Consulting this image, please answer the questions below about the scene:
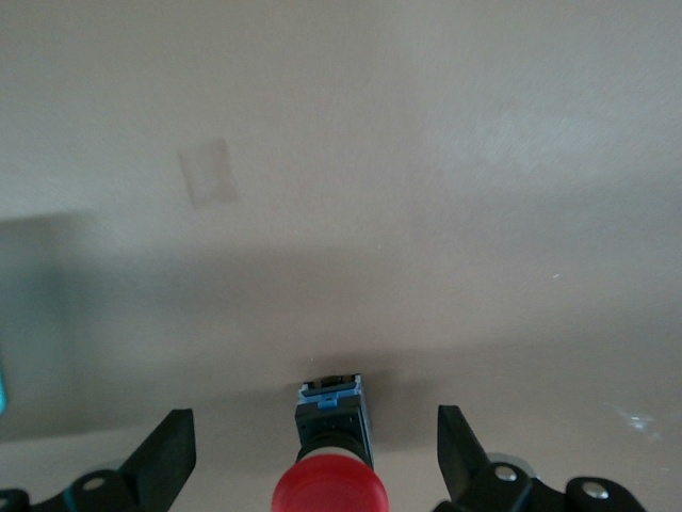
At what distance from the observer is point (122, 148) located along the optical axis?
19.4 cm

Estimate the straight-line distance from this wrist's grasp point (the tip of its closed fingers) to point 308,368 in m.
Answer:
0.04

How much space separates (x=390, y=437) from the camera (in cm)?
20.9

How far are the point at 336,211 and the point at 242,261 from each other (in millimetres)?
51

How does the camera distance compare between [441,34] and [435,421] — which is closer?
[441,34]

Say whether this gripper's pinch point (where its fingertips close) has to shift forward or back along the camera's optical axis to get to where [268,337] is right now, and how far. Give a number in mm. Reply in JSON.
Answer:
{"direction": "forward", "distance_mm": 39}

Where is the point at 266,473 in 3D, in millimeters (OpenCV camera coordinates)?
(-40, 109, 211)

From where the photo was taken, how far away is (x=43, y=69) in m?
0.19

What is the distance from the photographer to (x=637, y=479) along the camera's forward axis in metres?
0.21

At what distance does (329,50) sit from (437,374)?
0.16 metres

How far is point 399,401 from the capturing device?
0.680ft

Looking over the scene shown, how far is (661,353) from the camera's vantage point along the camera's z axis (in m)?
0.20

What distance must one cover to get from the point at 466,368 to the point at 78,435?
200mm

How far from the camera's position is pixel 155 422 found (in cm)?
20.9

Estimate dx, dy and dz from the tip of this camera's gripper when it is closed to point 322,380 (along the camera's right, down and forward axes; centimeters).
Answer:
(-0.1, -0.3, 4.1)

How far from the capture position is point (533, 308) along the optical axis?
202 millimetres

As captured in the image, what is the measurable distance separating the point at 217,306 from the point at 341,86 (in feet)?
0.39

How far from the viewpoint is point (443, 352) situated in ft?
0.67

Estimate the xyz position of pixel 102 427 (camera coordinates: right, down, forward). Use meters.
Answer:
(-0.123, 0.085, 0.209)

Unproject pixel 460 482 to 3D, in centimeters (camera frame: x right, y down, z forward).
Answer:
(3.4, 6.4, 11.8)

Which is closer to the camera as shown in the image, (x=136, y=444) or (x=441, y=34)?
(x=441, y=34)

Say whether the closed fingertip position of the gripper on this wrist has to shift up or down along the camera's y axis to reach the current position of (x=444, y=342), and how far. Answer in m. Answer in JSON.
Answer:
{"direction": "up", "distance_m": 0.022}

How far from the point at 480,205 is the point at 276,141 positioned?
3.97 inches

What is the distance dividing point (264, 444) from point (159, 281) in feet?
0.32
